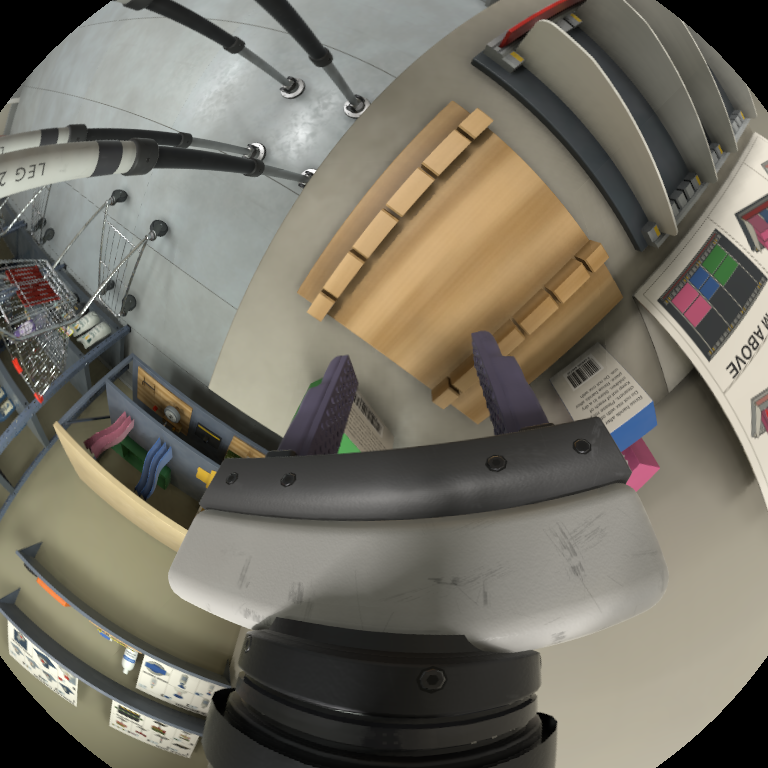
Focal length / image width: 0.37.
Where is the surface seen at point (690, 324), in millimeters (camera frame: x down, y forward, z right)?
(-57, 152, 294)

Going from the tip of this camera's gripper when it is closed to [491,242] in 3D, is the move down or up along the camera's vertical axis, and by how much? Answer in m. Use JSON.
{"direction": "up", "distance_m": 0.103}

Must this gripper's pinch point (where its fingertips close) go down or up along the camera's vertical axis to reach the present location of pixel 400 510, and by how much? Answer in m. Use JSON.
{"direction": "down", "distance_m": 0.039}

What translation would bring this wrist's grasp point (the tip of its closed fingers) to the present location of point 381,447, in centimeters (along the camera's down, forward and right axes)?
(8.3, 15.3, -1.8)

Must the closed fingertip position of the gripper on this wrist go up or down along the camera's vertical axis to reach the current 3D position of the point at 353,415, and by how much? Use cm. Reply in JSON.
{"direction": "down", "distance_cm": 4.4}

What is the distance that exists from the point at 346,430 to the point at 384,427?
0.273 ft

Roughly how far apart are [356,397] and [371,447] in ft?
0.180

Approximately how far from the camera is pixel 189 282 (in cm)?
110.4

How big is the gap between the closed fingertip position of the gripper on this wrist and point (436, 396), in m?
0.130

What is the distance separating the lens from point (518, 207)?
180 mm

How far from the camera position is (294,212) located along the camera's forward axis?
0.679 feet

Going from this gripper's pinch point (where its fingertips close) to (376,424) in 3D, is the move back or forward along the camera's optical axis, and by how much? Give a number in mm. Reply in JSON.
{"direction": "forward", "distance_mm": 164}

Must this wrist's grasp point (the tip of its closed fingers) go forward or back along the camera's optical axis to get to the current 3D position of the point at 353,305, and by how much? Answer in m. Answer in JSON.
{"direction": "forward", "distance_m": 0.095}

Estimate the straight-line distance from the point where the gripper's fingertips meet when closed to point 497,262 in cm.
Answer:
13.3

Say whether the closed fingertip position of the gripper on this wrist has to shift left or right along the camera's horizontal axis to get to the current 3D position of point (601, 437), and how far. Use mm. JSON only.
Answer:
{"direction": "right", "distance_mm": 35}

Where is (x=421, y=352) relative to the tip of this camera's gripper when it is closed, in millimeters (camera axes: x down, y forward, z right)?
(-17, 116, 21)

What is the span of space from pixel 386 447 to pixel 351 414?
0.067 metres

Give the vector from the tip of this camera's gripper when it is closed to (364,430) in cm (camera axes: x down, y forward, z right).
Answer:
(6.1, 13.4, -3.5)

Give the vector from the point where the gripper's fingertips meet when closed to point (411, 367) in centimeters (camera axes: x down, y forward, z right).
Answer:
(-0.3, 12.6, 1.2)

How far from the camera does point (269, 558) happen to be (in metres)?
0.048
